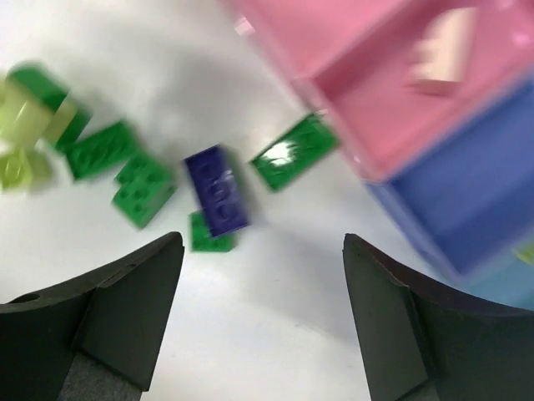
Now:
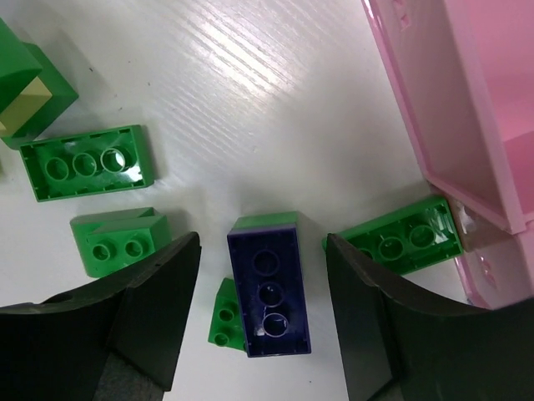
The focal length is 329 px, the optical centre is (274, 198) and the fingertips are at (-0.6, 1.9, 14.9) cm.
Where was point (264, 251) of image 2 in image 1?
[206, 164]
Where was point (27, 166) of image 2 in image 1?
[69, 163]
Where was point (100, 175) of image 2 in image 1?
[108, 157]
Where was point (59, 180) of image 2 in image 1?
[84, 165]
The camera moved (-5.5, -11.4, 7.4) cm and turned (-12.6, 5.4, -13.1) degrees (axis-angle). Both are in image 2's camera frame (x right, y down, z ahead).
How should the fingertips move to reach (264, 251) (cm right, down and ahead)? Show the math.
Same point in image 1: (206, 164)
Lens distortion: small
Corrected for the turn = (206, 164) rotated by (12.6, -5.4, 13.1) degrees = (187, 67)
Shift in y = 67 - 251 = -184 px
Pixels from centre = 67 - 198 = -131 px
Depth = (focal length * move down - pixels from centre * move ahead) / shift = (329 * (-11.4) - (-131) * 7.4) / (-184) = (-3750.6 - (-969.4)) / (-184) = -2781.2 / (-184) = 15.1 cm
Right of the camera = (x - centre x) * depth / focal length = (264 - 274) * 15.1 / 329 = -0.5 cm
Down from the camera = (y - centre y) * depth / focal length = (251 - 198) * 15.1 / 329 = 2.4 cm
From the fingertips = (right, down, depth) - fingertips = (-0.5, 2.4, 15.1) - (-0.6, 1.9, 14.9) = (0.1, 0.5, 0.2) cm
Would the fingertips close on that exact spot? yes
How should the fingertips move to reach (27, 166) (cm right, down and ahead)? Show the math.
Same point in image 1: (69, 163)
Lens distortion: small
Corrected for the turn = (69, 163) rotated by (12.6, -5.4, 13.1) degrees = (31, 25)
Shift in y = 25 - 166 = -141 px
Pixels from centre = 25 - 198 = -173 px
Depth = (focal length * move down - pixels from centre * move ahead) / shift = (329 * (-11.4) - (-173) * 7.4) / (-141) = (-3750.6 - (-1280.2)) / (-141) = -2470.4 / (-141) = 17.5 cm
Right of the camera ~ -13.4 cm
Down from the camera ~ -1.7 cm
From the fingertips = (right, down, depth) - fingertips = (-13.4, -1.7, 17.5) - (-0.6, 1.9, 14.9) = (-12.8, -3.6, 2.6) cm
Would the fingertips close on that exact spot? no
